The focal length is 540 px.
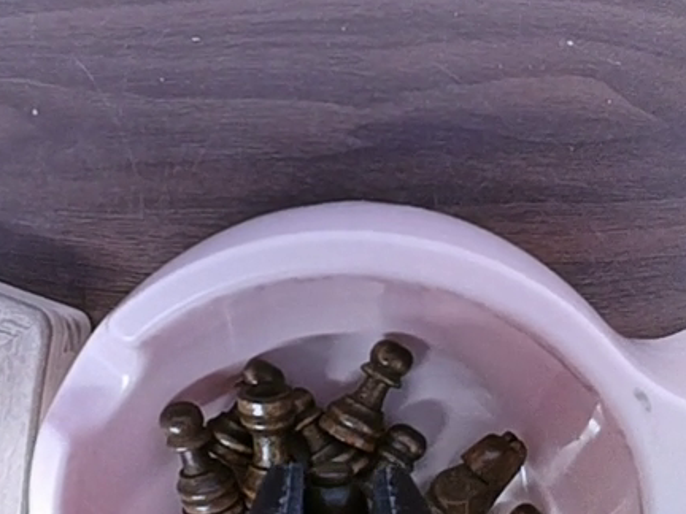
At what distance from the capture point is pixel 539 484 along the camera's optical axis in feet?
0.410

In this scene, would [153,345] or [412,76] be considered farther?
[412,76]

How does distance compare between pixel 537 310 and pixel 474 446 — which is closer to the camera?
pixel 537 310

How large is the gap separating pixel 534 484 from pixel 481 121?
0.334 feet

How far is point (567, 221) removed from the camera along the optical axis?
0.472 feet

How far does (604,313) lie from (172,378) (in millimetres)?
116

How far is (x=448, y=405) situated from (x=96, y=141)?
13.4 cm

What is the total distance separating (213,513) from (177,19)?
0.493 feet

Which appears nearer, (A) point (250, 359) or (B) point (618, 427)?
(B) point (618, 427)

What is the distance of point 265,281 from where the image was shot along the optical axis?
0.335ft

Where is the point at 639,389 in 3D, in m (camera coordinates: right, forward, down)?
(0.056, 0.090, 0.026)

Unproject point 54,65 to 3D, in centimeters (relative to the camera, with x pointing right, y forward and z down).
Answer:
(-10.3, 16.5, -6.7)

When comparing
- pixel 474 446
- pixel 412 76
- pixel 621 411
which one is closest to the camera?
pixel 621 411

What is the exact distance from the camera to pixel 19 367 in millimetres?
127

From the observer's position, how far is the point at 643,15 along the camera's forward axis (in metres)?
0.148

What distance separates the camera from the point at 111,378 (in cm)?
10.5

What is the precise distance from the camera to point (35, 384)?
127 mm

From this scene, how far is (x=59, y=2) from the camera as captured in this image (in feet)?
0.552

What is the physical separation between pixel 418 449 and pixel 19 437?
0.107 m

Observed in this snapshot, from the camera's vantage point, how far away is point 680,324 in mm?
137

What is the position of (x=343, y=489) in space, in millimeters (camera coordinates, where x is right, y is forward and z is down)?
(0, 85, 39)

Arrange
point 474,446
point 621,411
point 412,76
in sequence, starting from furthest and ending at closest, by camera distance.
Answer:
point 412,76 > point 474,446 > point 621,411

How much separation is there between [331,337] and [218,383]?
32mm
